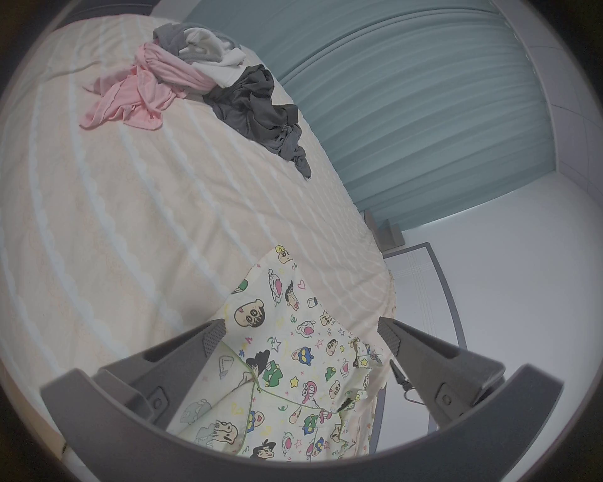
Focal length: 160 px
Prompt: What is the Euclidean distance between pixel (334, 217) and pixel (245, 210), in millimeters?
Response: roughly 476 millimeters

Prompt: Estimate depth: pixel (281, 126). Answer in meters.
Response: roughly 0.396 meters

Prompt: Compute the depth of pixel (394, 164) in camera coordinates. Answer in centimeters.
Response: roughly 114.9 centimeters

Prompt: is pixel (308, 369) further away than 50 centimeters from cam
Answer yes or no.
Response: no

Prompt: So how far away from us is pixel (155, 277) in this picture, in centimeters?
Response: roughly 15.1 centimeters

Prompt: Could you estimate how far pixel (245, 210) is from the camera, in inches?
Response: roughly 12.0 inches

